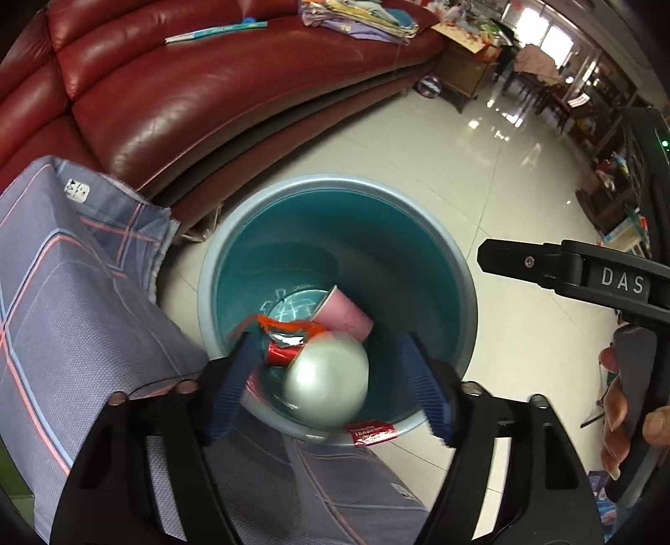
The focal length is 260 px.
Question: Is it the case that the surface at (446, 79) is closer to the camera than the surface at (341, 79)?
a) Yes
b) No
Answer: b

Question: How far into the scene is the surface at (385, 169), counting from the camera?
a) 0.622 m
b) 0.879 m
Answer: b

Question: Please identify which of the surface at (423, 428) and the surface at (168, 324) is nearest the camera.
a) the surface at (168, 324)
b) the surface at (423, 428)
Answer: a

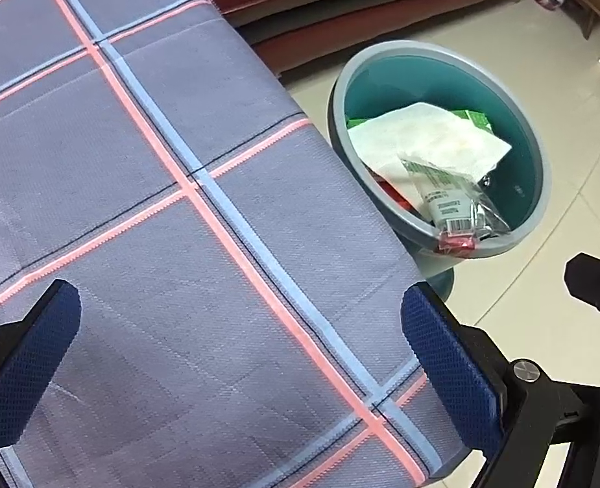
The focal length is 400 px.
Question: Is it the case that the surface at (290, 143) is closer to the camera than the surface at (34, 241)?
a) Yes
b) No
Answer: b

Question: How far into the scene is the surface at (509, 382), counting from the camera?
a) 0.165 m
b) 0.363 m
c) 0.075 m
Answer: c

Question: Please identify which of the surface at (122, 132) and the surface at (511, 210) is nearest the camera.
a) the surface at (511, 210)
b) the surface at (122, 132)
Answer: b

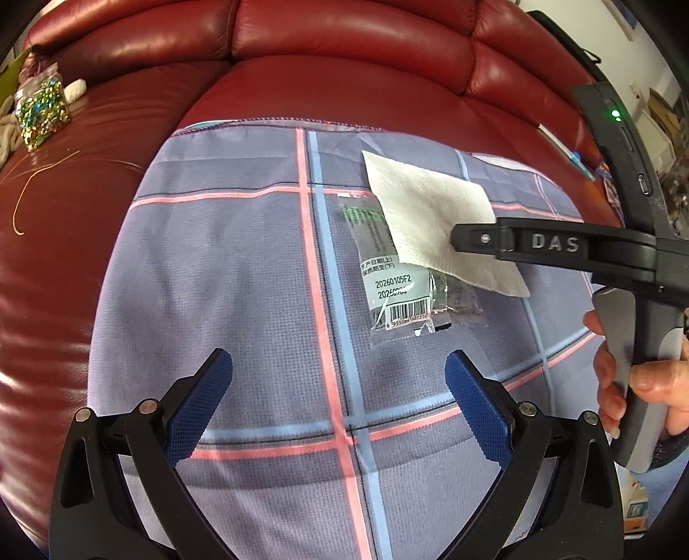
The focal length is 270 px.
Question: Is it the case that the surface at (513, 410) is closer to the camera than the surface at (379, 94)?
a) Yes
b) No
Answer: a

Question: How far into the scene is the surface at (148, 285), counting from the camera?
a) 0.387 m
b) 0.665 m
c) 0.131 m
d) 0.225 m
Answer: c

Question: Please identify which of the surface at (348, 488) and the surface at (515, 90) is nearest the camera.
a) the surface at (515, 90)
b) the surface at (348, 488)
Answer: b

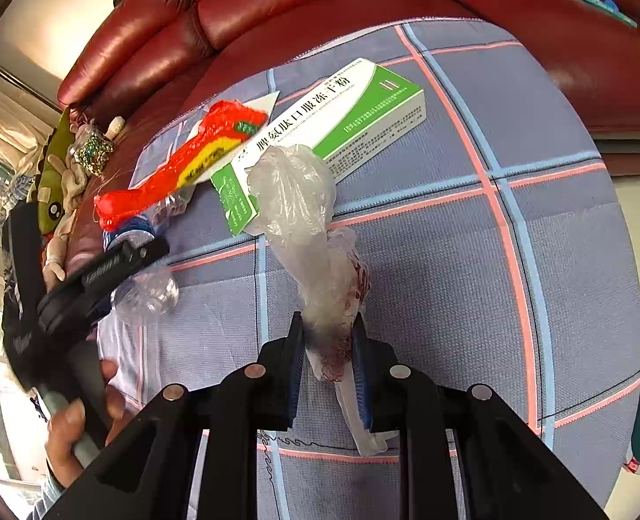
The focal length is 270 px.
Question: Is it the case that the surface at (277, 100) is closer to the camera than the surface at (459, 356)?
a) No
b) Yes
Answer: a

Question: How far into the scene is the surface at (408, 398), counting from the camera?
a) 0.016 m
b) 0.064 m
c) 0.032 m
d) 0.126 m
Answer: b

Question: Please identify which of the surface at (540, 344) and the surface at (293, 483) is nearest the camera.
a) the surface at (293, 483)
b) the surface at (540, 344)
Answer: b

